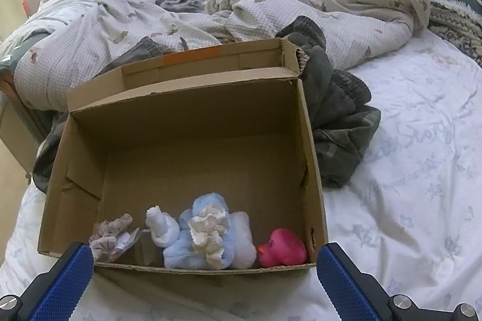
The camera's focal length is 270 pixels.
Operator: Depth reading at the camouflage garment @ (346, 124)? I need it in cm. Just the number.
Robot: 31.7
Operator: When you look at this photo, can you tell me which of the two, the pink soft toy @ (282, 247) or the beige scrunchie @ (113, 231), is positioned farther away from the camera that took it?
Robot: beige scrunchie
Operator: Width of the white sock roll @ (161, 225) please. I need it in cm. Just the number.
Robot: 3.1
